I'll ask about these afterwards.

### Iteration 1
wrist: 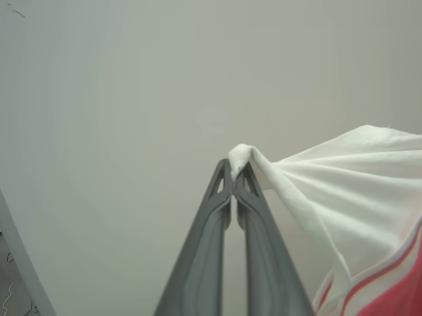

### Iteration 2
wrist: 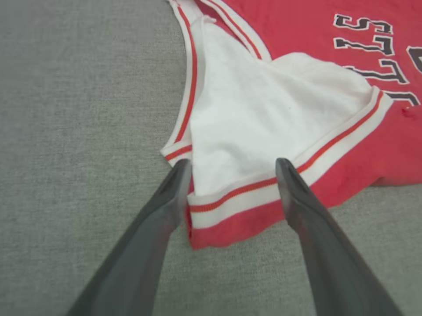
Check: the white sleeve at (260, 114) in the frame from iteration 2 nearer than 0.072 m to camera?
no
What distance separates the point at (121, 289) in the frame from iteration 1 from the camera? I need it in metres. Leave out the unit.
0.471
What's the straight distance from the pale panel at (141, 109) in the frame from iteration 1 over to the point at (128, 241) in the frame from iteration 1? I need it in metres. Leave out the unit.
0.268
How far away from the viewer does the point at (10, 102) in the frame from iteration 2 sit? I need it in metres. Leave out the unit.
0.138
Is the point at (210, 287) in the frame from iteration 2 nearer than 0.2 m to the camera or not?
yes
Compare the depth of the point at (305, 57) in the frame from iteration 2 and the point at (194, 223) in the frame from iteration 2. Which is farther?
point at (305, 57) in the frame from iteration 2
